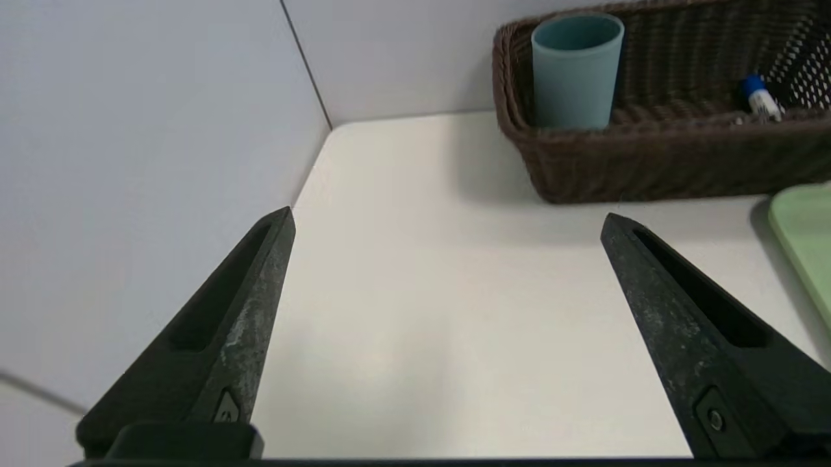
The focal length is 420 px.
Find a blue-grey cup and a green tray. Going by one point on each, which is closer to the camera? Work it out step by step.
Blue-grey cup: at (578, 39), depth ≈ 37.0 cm
Green tray: at (800, 206), depth ≈ 32.6 cm
Comparison: 32.6 < 37.0
Answer: green tray
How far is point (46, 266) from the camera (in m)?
0.212
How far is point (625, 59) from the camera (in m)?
0.409
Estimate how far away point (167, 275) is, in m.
0.290
